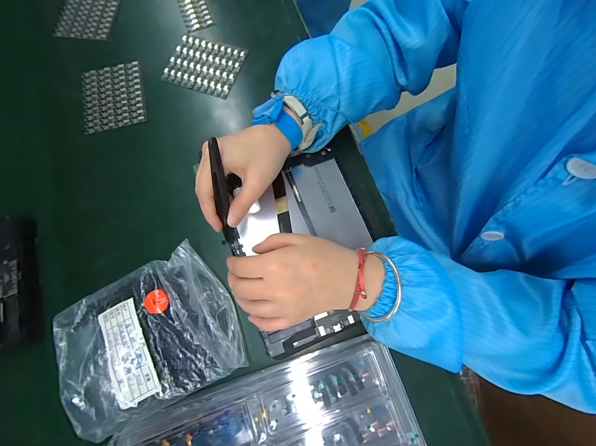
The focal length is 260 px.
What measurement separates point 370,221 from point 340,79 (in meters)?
0.148

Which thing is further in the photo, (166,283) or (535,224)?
(166,283)

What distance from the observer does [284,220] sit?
282mm

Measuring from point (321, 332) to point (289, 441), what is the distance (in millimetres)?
93

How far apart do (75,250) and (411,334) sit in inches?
15.01

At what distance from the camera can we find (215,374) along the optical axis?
0.854 ft

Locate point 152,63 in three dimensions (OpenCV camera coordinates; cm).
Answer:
(-20.2, -22.2, 35.6)

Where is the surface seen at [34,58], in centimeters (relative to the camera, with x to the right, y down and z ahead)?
(-39.7, -24.8, 38.5)

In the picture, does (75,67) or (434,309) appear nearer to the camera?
(434,309)

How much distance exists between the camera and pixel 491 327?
209mm

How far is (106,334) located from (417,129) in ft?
1.678

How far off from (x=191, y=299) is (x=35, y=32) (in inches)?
17.73

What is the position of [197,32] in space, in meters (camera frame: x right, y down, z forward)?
(-0.146, -0.277, 0.372)

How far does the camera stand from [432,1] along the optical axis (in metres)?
0.220

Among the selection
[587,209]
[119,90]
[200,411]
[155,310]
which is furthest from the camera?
[119,90]

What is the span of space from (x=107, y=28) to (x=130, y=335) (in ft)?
1.401

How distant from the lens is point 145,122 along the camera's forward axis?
340 mm

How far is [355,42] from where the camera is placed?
262 millimetres

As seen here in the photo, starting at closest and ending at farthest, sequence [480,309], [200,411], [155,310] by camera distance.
[480,309], [200,411], [155,310]

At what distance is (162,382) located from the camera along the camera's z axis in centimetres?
25.3

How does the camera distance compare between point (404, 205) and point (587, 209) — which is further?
point (404, 205)

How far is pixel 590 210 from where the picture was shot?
17.7 cm

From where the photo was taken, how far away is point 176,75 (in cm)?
35.4
